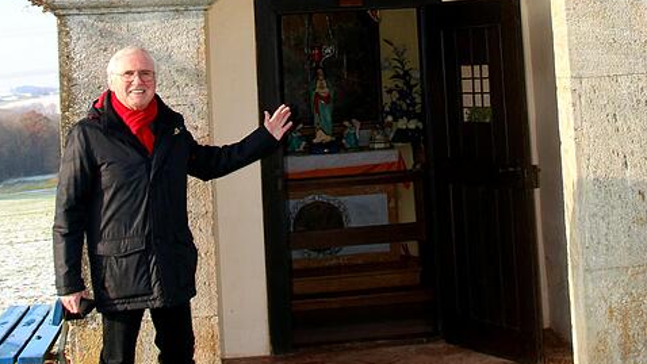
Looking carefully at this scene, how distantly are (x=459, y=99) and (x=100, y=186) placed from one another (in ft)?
10.0

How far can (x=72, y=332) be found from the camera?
5.14 m

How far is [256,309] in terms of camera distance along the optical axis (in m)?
7.00

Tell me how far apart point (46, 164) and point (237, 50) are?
2094cm

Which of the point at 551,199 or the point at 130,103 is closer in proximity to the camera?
the point at 130,103

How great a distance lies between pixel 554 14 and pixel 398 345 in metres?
2.68

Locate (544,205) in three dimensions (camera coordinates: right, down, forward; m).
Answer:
(1.52, 0.16, 6.90)

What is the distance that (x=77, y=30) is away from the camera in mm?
5101

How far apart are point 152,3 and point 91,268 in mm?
1469

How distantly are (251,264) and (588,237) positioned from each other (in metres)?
2.45

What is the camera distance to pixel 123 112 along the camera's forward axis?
4.36m

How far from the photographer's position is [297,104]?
8849 mm

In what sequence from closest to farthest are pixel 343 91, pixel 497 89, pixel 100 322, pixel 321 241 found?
pixel 100 322 → pixel 497 89 → pixel 321 241 → pixel 343 91

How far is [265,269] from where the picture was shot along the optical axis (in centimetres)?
698

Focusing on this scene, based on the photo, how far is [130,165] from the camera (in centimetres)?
430

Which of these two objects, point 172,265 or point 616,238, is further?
point 616,238

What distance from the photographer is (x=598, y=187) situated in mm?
5501

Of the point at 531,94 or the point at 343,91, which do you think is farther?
the point at 343,91

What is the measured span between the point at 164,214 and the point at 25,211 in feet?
56.2

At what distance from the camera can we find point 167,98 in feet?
16.9

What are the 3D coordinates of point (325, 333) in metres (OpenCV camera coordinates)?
(0.02, 1.10, 7.41)

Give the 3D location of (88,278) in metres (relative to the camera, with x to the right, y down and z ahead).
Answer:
(-1.18, 0.48, 5.12)

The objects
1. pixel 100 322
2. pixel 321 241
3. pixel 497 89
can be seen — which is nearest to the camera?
pixel 100 322
